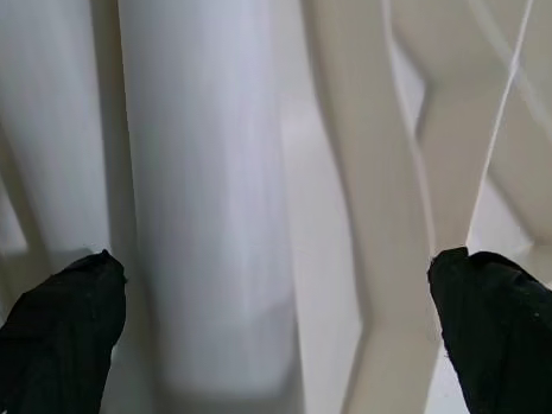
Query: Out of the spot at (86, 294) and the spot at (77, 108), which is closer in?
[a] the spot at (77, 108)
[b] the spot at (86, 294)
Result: b
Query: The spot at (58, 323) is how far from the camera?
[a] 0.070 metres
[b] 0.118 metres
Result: a
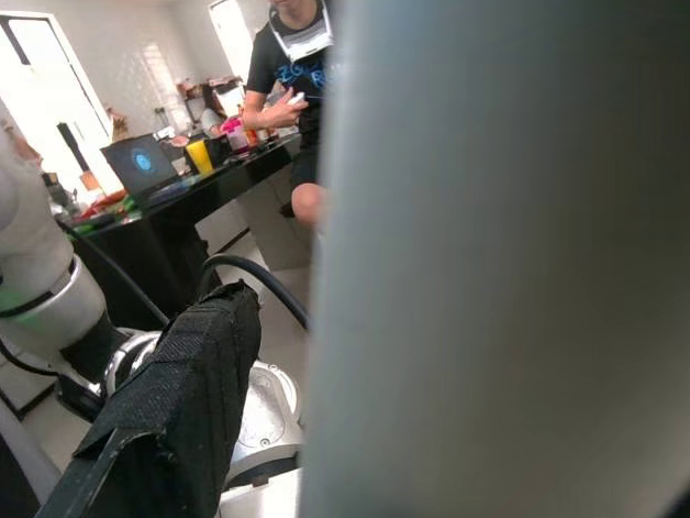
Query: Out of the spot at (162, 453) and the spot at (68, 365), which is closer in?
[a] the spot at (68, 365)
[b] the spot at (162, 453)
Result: b
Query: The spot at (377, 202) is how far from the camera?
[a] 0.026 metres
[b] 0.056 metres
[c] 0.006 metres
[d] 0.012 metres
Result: b
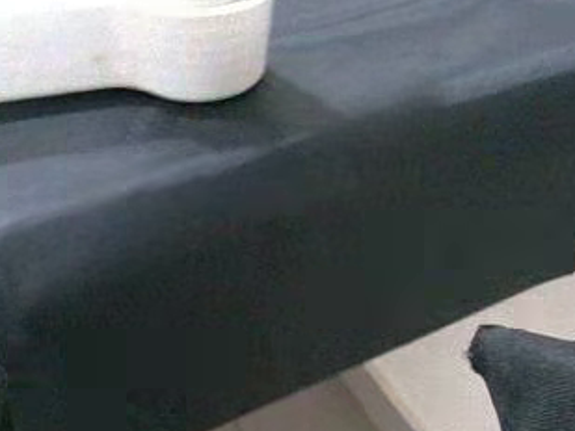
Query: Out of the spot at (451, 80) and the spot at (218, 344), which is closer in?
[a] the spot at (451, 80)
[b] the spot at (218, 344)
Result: b
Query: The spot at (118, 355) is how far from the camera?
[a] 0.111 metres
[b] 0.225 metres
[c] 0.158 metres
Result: b
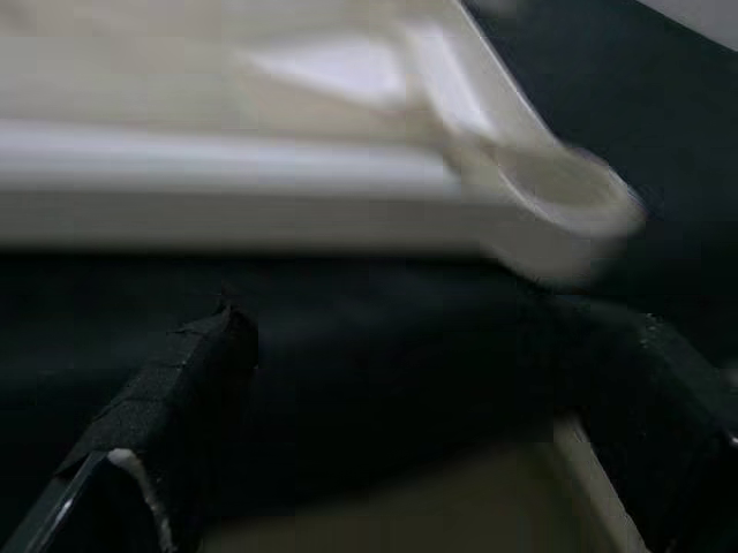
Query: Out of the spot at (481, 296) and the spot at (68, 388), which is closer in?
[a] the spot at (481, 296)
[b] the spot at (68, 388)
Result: b
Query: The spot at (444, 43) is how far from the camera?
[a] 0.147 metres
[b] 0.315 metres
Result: b
